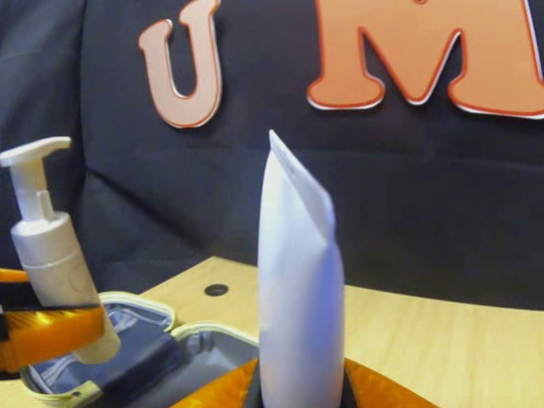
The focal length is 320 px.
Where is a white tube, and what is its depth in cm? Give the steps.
Location: (297, 254)
Edge pixels: (259, 293), (342, 293)
Apparent size = 342 − 259 = 83 px
Real size ≈ 2.6 cm
Depth = focal length × real size / apparent size = 320 × 2.6 / 83 = 10.0 cm
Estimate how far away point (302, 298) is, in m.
0.092
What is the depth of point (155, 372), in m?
0.348
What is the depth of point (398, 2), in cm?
30.6
